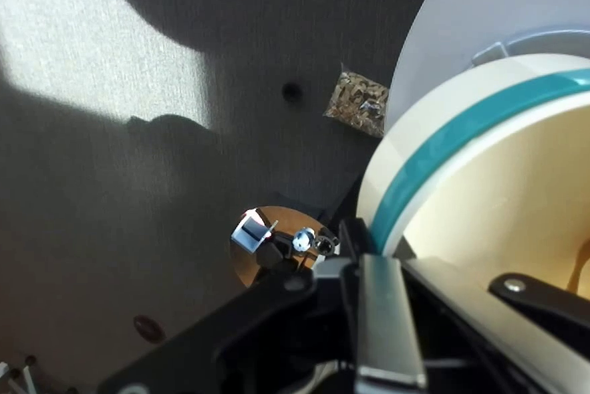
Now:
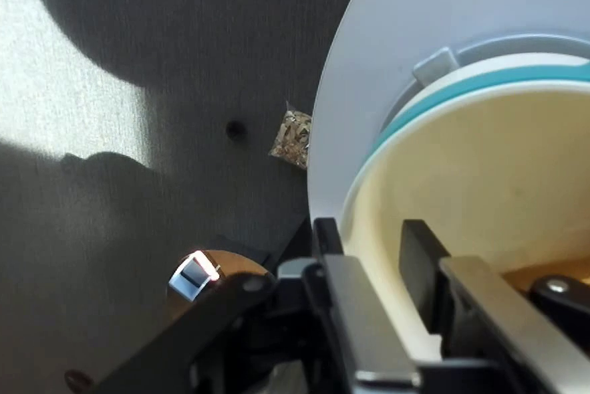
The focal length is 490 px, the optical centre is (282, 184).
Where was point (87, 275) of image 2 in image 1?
[152, 229]
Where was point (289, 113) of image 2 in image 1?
[344, 74]
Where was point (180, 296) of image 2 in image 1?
[242, 249]
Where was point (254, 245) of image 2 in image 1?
[308, 202]
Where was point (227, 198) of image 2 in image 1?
[283, 157]
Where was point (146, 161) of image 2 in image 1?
[206, 123]
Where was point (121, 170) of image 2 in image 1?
[183, 132]
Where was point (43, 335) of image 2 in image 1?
[114, 284]
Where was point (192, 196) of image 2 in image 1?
[249, 155]
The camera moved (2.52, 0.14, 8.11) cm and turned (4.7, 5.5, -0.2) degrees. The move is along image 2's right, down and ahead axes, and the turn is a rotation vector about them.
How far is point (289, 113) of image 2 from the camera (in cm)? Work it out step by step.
Same point in image 1: (344, 74)
Lens distortion: small
Corrected for the turn = (344, 74) rotated by (-4.7, -5.5, 0.2) degrees = (296, 116)
Shift in x = 296 − 289 = 7 px, too small to triangulate
Depth by eye ≈ 158.3 cm
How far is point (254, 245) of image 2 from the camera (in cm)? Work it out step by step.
Same point in image 1: (308, 202)
Lens distortion: small
Corrected for the turn = (308, 202) rotated by (-4.7, -5.5, 0.2) degrees = (261, 242)
Shift in x = 261 − 254 = 7 px, too small to triangulate
Depth by eye ≈ 186.9 cm
